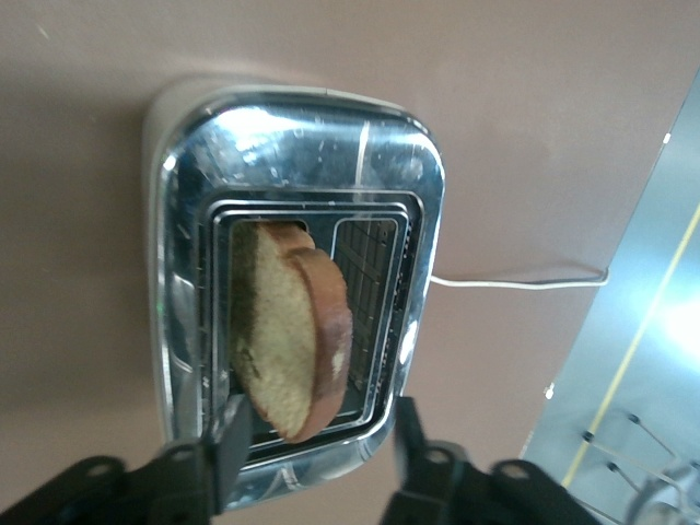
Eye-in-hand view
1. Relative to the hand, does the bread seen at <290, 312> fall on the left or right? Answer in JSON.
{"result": "left"}
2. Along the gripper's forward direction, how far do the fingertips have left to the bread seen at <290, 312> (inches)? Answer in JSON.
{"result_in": 1.2}
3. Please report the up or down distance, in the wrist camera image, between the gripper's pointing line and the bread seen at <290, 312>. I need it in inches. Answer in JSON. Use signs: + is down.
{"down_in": -1.4}
